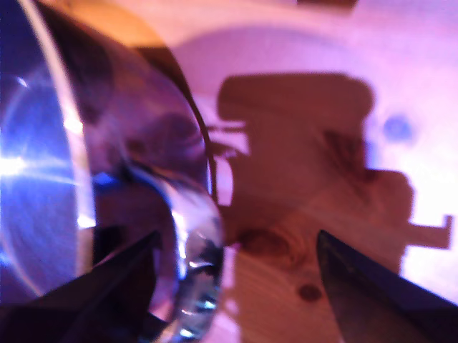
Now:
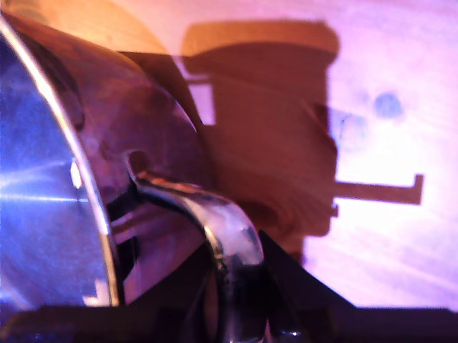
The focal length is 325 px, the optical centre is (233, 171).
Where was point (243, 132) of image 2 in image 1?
[253, 159]
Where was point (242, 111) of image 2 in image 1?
[252, 138]
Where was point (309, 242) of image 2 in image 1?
hidden
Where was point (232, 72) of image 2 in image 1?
[242, 102]
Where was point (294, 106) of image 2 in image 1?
[303, 133]
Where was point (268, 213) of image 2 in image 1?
[279, 241]
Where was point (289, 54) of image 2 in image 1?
[297, 84]
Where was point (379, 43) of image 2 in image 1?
[385, 71]
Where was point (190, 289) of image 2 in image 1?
on the gripper
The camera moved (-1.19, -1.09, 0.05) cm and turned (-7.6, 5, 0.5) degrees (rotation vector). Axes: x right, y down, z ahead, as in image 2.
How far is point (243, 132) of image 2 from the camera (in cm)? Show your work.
Match in image 1: (253, 159)
Lens distortion: small
Without the rotation = (253, 159) rotated by (7.6, -5, -0.5) degrees = (224, 115)
Shift in x = 224 - 243 = -19 px
Pixels from centre = 224 - 233 = -9 px
Depth = (focal length * move right - pixels from centre * move ahead) / shift = (325 * (-1.19) - (-9) * 0.05) / (-19) = (-386.75 - (-0.45)) / (-19) = -386.3 / (-19) = 20.3 cm
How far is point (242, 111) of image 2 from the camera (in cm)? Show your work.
Match in image 1: (252, 138)
Lens distortion: small
Without the rotation = (252, 138) rotated by (7.6, -5, -0.5) degrees = (223, 94)
Shift in x = 223 - 242 = -19 px
Pixels from centre = 223 - 233 = -10 px
Depth = (focal length * move right - pixels from centre * move ahead) / shift = (325 * (-1.19) - (-10) * 0.05) / (-19) = (-386.75 - (-0.5)) / (-19) = -386.25 / (-19) = 20.3 cm
